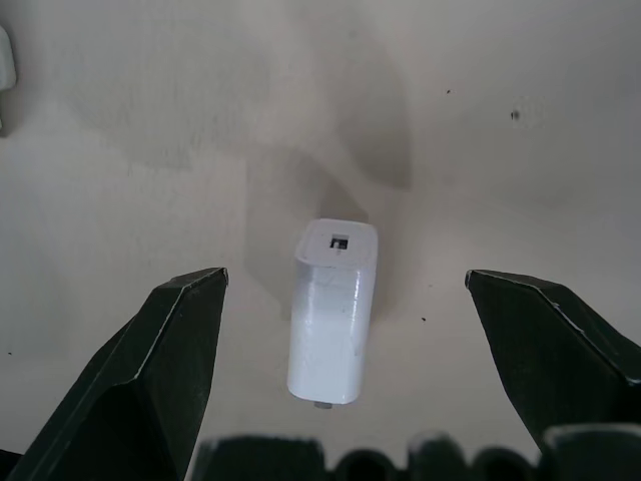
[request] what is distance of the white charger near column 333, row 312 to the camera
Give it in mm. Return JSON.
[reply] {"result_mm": 116}
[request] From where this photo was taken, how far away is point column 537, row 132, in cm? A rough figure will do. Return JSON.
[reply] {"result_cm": 13}
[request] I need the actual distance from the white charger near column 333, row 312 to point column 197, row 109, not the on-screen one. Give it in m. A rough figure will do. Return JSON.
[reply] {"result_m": 0.08}
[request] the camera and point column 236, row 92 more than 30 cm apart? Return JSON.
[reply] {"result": false}
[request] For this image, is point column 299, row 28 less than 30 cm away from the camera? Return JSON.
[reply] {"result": true}
